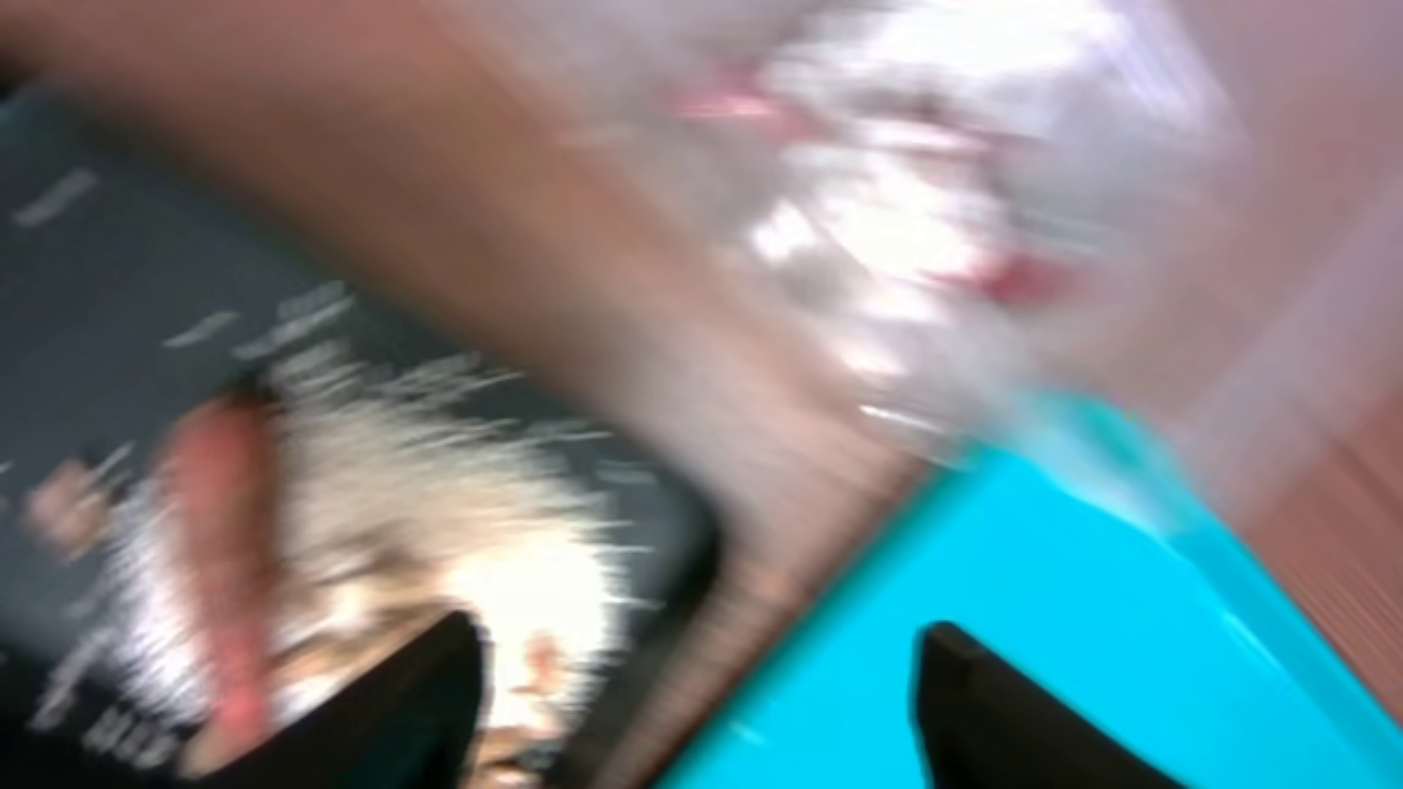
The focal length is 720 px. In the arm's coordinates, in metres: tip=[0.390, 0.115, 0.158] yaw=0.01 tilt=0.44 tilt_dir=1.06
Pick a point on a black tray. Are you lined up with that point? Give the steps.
Black tray: pixel (134, 255)
Where the gripper would land: (599, 457)
Error right in the image ≈ -0.140 m
Error up in the image ≈ 0.065 m
Image right, in the arm's axes = (cos(yaw), sin(yaw)) = (cos(0.01), sin(0.01)) = (1.000, 0.010)
Image up, in the arm's axes = (-sin(yaw), cos(yaw)) = (-0.010, 1.000)
Move = error right · image right + error up · image up = -0.140 · (1.000, 0.010) + 0.065 · (-0.010, 1.000) = (-0.141, 0.064) m
New position = tip + move = (0.390, 0.115) + (-0.141, 0.064) = (0.249, 0.179) m
Distance to move = √((-0.141)² + 0.064²) = 0.155 m
Lined up (within 0.02 m)? 0.155 ≥ 0.02, so no
